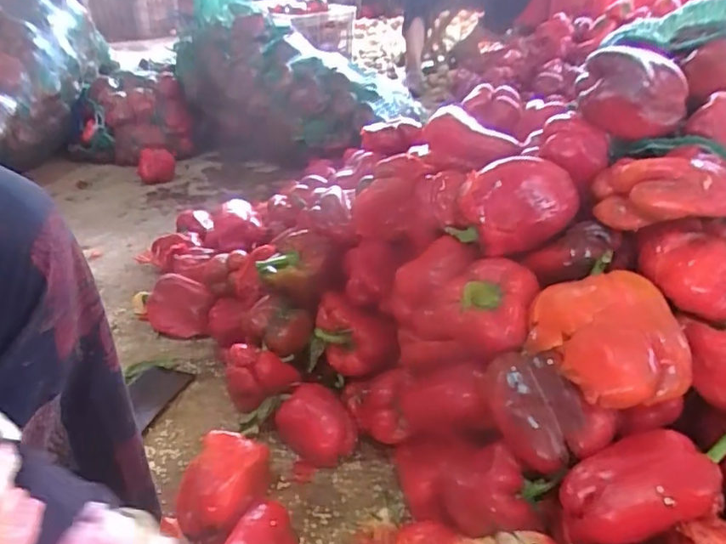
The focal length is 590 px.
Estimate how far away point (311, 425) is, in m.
0.681
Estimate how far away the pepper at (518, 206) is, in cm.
63.1
